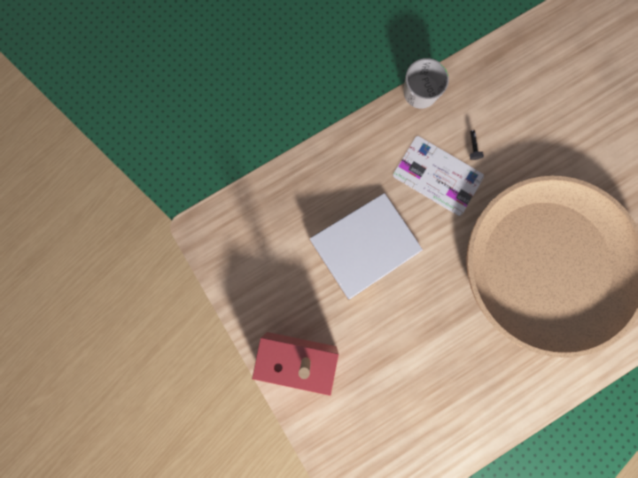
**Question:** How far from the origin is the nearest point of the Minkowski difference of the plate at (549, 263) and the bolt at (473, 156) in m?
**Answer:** 0.043 m.

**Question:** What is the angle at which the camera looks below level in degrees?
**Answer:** 83°.

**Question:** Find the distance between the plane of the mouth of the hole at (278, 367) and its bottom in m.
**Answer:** 0.008 m.

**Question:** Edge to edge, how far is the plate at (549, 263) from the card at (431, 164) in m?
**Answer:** 0.019 m.

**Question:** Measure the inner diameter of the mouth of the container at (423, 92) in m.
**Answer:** 0.042 m.

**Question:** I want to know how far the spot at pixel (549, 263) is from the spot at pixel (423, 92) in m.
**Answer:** 0.229 m.

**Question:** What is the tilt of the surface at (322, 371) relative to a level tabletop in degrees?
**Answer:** 0°.

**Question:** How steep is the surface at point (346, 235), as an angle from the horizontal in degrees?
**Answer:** 11°.

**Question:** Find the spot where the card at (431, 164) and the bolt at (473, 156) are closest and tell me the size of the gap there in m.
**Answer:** 0.006 m.

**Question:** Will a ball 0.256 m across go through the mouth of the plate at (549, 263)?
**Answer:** Nope.

